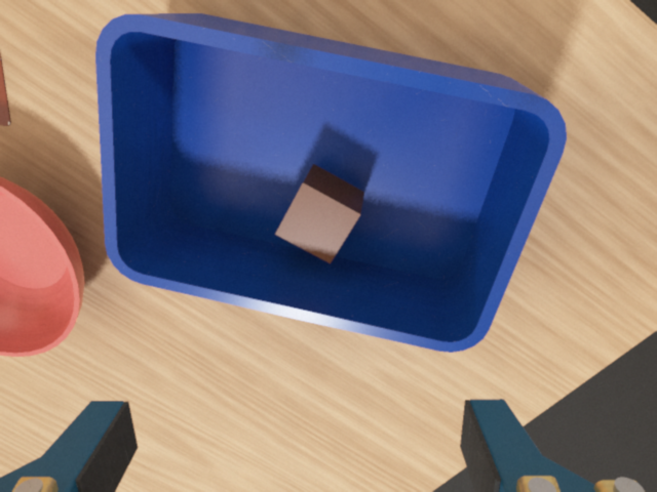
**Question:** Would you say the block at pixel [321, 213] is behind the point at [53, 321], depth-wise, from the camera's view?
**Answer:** no

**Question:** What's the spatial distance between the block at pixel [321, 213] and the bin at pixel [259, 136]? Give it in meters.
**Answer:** 0.055 m or so.

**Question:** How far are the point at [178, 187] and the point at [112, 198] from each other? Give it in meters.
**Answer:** It comes to 0.059 m.

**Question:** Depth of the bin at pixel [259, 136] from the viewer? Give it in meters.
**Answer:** 0.242 m from the camera.

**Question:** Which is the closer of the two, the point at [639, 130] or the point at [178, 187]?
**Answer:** The point at [639, 130] is the nearer one.

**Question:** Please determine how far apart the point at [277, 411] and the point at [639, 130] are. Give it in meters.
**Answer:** Roughly 0.272 m in a straight line.

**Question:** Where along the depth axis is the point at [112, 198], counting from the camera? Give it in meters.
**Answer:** The camera is 0.204 m from the point at [112, 198].

